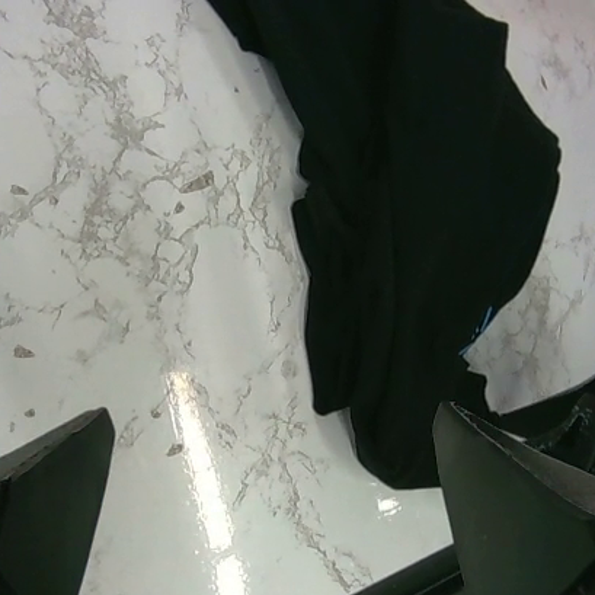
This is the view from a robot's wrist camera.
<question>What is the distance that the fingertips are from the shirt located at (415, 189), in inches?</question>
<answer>10.3</answer>
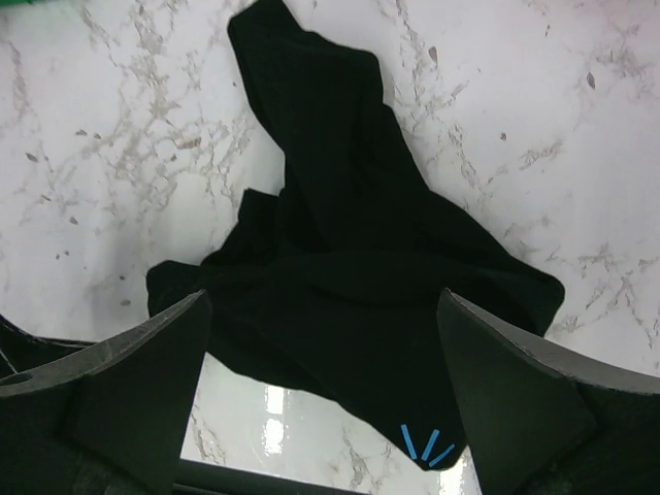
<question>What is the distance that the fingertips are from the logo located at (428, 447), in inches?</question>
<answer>5.8</answer>
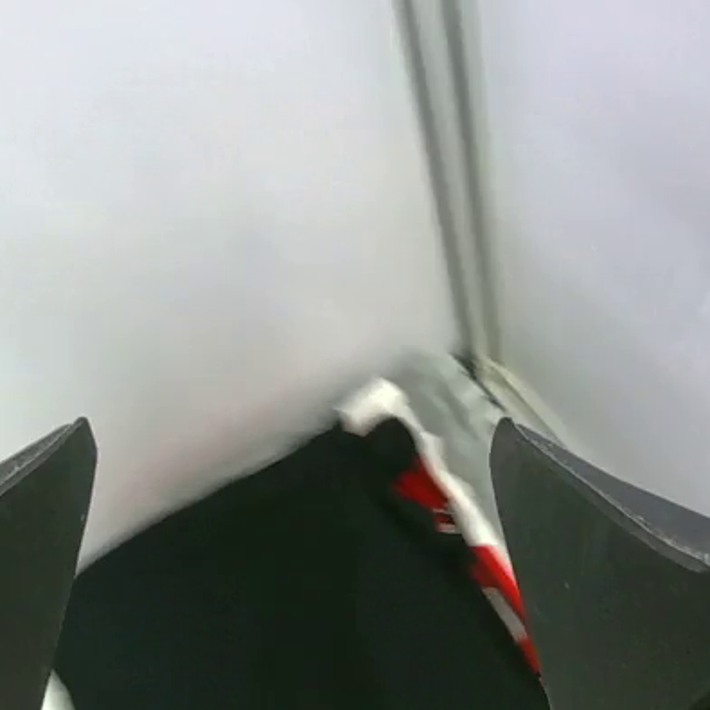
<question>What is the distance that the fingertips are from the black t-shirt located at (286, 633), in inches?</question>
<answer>13.8</answer>
